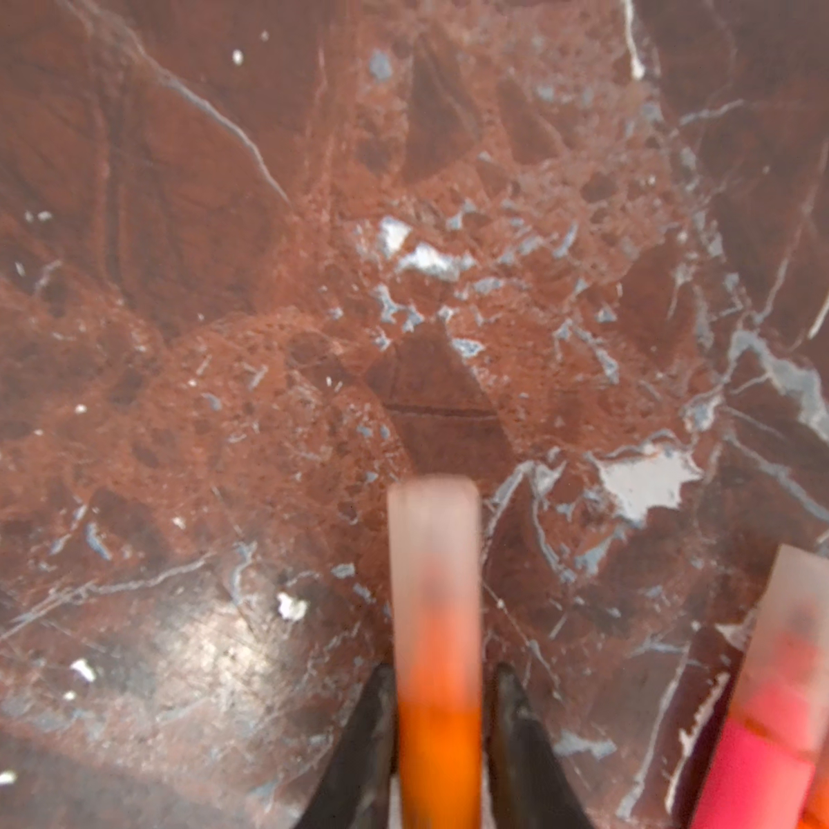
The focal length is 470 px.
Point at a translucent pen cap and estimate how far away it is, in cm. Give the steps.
Location: (816, 597)
Edge pixels: (770, 736), (828, 560)
Span in pixels = sqrt((828 - 770)^2 + (736 - 560)^2) = 185 px
Real span: about 3.4 cm
Depth = focal length * real span / span in pixels = 470 * 3.4 / 185 = 8.6 cm
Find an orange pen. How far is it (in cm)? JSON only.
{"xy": [452, 772], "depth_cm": 7.5}
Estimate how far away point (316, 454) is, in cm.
9.4
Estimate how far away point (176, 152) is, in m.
0.09
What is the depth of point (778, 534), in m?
0.10
